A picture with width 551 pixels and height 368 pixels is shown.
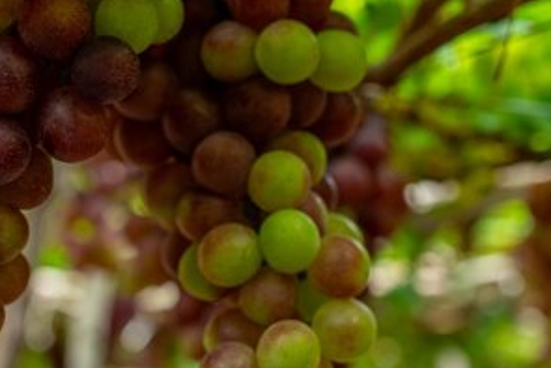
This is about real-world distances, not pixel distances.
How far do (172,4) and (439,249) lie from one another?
1.71 metres

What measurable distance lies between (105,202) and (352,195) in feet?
3.05

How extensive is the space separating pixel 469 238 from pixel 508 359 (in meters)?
1.80

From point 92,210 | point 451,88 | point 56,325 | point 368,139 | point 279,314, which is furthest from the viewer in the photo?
point 56,325

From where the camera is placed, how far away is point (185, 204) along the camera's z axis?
0.59m

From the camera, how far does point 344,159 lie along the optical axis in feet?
3.11

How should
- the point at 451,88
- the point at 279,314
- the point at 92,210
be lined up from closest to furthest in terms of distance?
the point at 279,314 → the point at 451,88 → the point at 92,210

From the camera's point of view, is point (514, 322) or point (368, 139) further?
point (514, 322)

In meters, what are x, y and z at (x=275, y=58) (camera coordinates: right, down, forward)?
(0.00, -0.06, 0.56)

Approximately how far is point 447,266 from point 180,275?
5.33ft

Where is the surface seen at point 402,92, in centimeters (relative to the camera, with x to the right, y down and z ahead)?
(15, -11, 131)

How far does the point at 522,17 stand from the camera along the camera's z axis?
3.68 ft

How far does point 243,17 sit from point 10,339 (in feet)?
3.69

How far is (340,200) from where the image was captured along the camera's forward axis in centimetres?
92

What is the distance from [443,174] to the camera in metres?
1.56

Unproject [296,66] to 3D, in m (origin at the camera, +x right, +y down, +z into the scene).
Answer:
(0.01, -0.06, 0.56)

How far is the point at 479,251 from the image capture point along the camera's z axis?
2235 millimetres

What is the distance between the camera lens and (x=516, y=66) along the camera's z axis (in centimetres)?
140

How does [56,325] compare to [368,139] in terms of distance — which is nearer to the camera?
[368,139]

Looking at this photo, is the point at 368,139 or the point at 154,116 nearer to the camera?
the point at 154,116

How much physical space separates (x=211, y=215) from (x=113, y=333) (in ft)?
7.25

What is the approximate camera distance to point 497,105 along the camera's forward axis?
133 cm

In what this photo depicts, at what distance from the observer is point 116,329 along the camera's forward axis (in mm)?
2699
